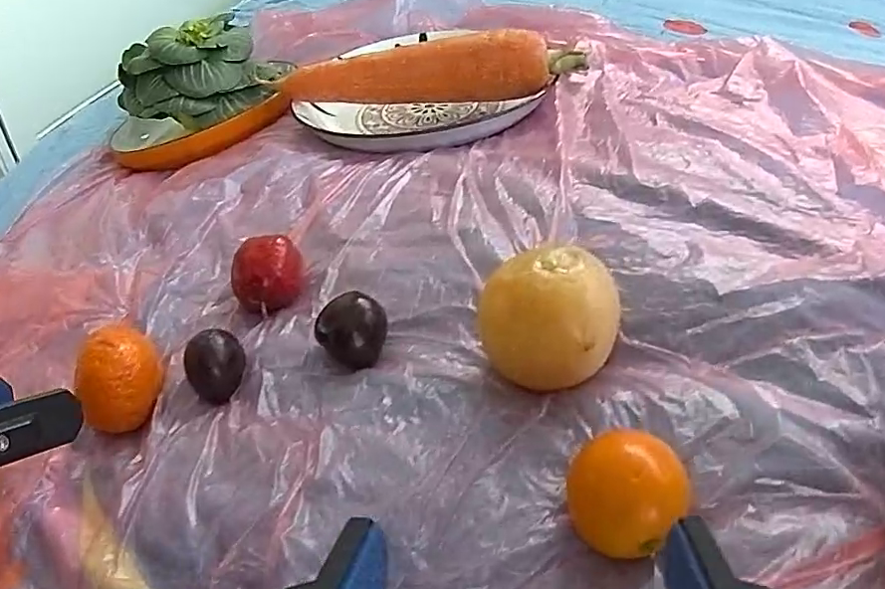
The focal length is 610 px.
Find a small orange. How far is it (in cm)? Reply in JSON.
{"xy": [626, 491], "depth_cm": 16.7}
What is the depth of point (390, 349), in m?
0.24
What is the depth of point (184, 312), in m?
0.26
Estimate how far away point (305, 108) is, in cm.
37.0
